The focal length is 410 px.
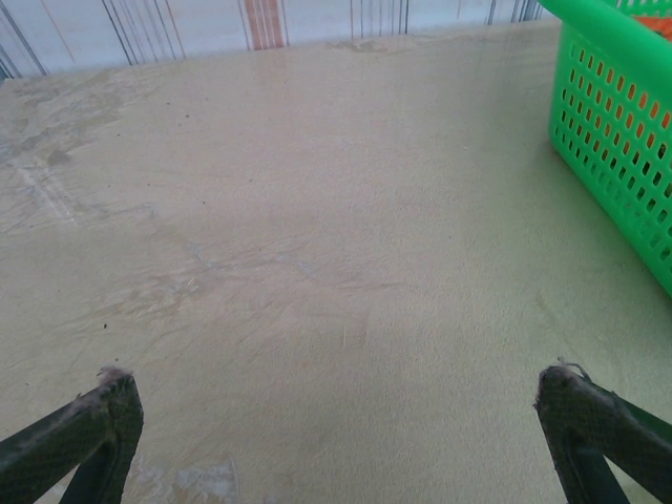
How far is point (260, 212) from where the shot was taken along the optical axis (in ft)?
0.779

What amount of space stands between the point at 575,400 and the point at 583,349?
0.111m

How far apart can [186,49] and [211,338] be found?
338mm

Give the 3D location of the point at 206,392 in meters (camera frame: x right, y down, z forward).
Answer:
(-0.053, 0.060, 0.171)

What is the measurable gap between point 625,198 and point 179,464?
231 millimetres

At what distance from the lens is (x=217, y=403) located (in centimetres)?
16.8

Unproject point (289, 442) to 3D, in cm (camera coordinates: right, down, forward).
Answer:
(-1.6, 7.4, 15.6)

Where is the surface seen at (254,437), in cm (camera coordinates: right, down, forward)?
(-3.0, 7.3, 15.9)

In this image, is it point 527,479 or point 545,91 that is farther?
point 545,91

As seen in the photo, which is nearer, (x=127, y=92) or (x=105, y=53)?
(x=127, y=92)

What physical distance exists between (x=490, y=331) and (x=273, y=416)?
0.328ft

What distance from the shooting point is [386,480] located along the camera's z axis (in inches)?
5.75

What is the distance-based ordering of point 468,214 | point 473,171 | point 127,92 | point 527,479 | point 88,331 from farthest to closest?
point 127,92 → point 473,171 → point 468,214 → point 88,331 → point 527,479

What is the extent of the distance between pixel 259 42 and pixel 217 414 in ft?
1.206

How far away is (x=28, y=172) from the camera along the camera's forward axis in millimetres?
279

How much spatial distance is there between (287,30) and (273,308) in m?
0.321

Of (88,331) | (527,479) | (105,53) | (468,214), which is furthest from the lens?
(105,53)

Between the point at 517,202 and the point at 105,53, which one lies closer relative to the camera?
the point at 517,202

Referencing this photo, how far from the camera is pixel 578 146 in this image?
226mm

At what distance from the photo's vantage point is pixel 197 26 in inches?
15.47

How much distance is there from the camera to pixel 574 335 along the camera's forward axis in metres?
0.176

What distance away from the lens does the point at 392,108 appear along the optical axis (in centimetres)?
29.8

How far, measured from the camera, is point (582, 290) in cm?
19.0
